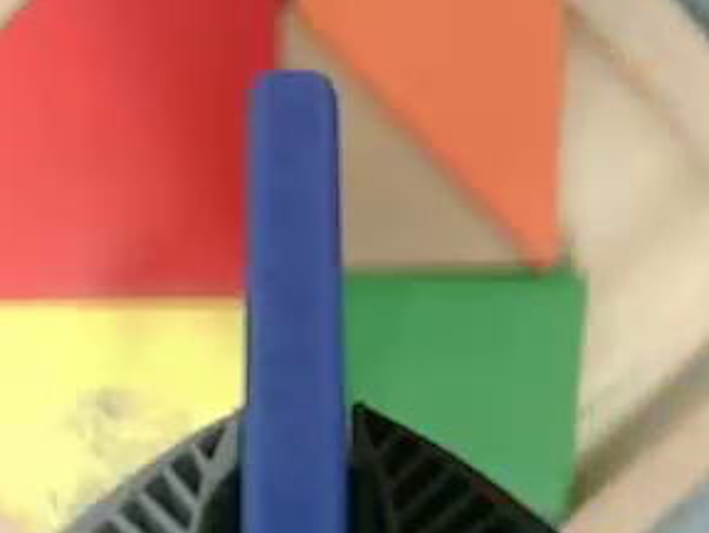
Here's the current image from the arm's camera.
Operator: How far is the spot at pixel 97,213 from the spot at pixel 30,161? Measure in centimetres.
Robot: 1.2cm
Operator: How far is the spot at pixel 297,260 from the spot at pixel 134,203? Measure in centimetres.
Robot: 5.7cm
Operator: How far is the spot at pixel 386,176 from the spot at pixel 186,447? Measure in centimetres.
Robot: 5.8cm
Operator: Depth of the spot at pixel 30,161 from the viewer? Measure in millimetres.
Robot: 162mm
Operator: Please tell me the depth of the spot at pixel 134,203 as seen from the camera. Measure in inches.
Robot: 6.4in
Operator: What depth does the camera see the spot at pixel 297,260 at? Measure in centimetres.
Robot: 11.2cm
